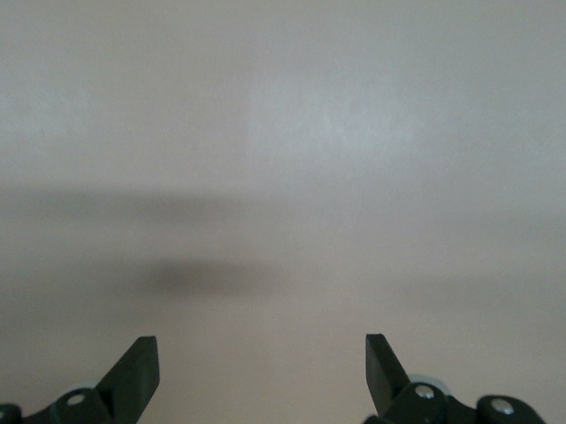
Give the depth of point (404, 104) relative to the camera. 13.8 inches.
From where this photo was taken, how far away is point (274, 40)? 13.1 inches.
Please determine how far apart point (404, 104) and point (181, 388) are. 14.9 inches.
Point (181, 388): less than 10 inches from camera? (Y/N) N.
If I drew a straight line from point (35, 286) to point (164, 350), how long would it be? 5.7 inches.
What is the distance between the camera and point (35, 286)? 13.9 inches.
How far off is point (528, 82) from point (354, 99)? 7.0 inches.
